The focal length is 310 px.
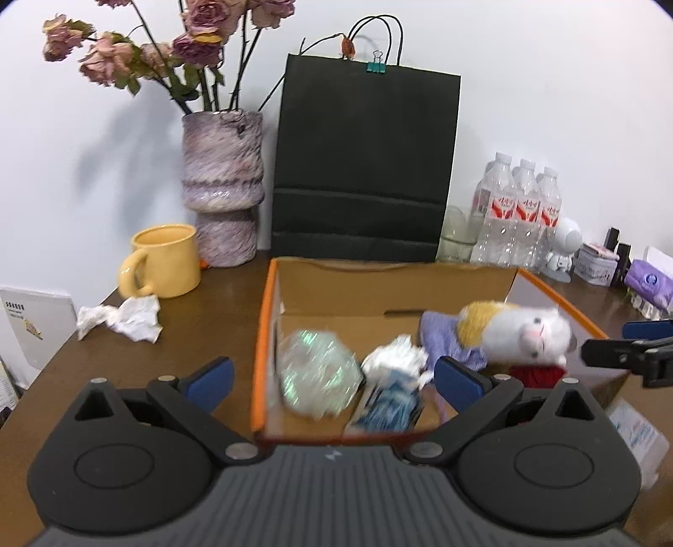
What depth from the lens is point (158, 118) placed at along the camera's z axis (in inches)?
18.31

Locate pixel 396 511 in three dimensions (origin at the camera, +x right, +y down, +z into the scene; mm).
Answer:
(10, 39, 42)

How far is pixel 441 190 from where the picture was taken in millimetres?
432

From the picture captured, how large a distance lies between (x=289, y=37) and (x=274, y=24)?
0.155 m

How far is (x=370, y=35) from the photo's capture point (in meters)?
0.419

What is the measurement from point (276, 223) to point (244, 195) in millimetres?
65

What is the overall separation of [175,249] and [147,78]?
9.60 inches

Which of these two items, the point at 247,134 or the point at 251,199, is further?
the point at 251,199

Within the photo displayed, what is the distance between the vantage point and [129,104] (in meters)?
0.444

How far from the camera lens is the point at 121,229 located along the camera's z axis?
21.70 inches

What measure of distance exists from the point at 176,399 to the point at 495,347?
0.825 ft

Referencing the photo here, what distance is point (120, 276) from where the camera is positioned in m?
0.313

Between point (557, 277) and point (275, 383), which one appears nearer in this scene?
point (275, 383)

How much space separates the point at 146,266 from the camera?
35.4 cm

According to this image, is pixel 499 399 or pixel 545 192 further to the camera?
pixel 545 192

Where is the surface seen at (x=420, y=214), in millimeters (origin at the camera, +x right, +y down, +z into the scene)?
(127, -101, 450)

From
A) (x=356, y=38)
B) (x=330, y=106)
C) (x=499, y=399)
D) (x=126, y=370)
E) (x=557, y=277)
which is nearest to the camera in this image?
(x=499, y=399)

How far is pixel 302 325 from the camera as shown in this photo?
354mm

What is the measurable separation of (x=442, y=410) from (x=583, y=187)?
2.184 feet

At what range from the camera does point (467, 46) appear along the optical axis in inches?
16.64

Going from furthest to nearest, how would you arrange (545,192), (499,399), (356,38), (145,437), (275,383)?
(545,192), (356,38), (275,383), (499,399), (145,437)

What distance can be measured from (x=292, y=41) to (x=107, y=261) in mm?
596

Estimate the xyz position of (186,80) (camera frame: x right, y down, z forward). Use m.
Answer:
(-0.214, -0.291, 0.347)
